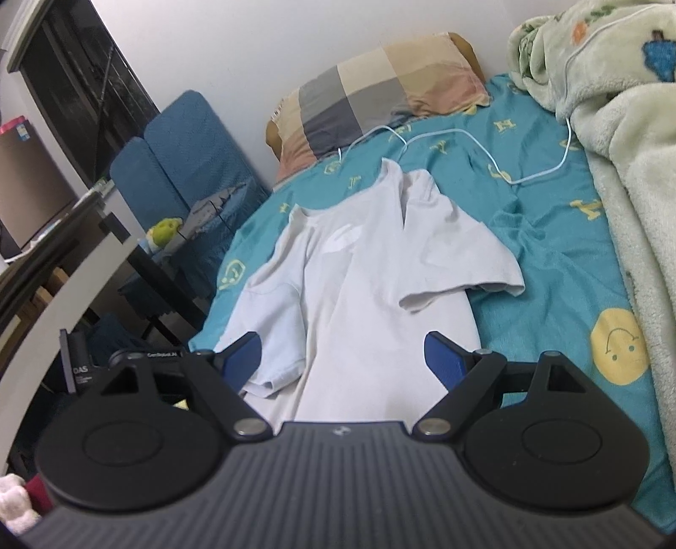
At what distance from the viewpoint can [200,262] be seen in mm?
1102

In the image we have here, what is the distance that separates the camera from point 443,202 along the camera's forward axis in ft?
1.30

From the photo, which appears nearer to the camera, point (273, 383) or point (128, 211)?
point (273, 383)

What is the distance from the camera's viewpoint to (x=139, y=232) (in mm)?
1485

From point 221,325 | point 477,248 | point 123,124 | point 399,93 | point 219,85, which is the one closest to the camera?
point 477,248

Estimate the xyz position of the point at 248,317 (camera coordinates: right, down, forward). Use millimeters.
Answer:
(-133, 78, 424)

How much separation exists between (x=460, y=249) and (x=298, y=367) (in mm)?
206

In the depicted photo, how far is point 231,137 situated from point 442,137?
1002 mm

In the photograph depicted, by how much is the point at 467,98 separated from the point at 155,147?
1306 mm

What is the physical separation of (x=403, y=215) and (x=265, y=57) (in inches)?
41.30

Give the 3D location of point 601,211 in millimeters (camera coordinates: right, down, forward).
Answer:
(301, -59, 272)

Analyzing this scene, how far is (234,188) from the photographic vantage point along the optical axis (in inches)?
47.80

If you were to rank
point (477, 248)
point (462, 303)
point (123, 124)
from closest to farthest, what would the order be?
point (462, 303), point (477, 248), point (123, 124)

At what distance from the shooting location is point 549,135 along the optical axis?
0.43 metres

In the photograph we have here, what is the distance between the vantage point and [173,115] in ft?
3.78

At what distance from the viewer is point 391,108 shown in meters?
0.83

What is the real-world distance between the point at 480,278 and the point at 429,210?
0.16 m

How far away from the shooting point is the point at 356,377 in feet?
0.85

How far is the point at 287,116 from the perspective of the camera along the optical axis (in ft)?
3.32

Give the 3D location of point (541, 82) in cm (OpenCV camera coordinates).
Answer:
(41.3, -37.4, 47.8)

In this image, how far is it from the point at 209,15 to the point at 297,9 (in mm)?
383

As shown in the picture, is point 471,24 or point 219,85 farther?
point 219,85

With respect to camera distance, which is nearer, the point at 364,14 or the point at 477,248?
the point at 477,248
